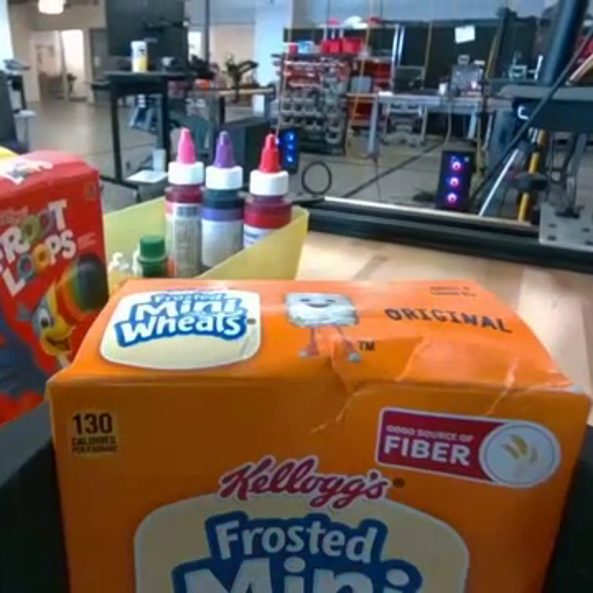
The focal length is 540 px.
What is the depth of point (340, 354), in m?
0.072
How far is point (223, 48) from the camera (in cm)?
505.7
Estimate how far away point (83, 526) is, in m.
0.074
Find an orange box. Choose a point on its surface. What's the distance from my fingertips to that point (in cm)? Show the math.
Where the fingertips would meet: at (284, 394), depth ~ 11.0 cm
Orange box: at (320, 430), depth ~ 6.9 cm
Forward = object depth - fingertip depth = 6.9 - 11.0 = -4.1 cm
Right of the fingertips ~ 0.1 cm
Down from the fingertips ~ -0.2 cm
Total distance = sqrt(forward**2 + right**2 + down**2) = sqrt((-4.1)**2 + 0.1**2 + (-0.2)**2) = 4.1 cm
